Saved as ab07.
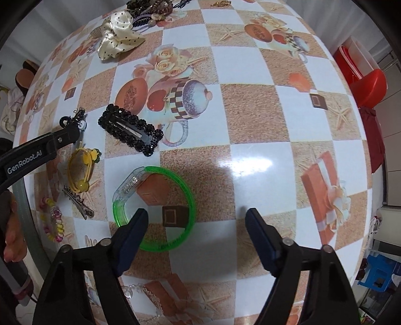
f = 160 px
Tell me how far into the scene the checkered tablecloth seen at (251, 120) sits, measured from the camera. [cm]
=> 13.9
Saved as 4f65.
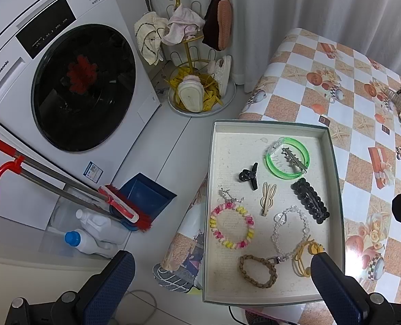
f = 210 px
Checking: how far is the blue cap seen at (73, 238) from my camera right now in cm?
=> 67.3
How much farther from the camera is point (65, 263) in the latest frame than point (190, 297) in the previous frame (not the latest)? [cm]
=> 38.8
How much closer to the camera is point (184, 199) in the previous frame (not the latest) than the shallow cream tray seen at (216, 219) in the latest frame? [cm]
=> 18.3
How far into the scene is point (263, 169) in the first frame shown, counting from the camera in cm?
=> 13.3
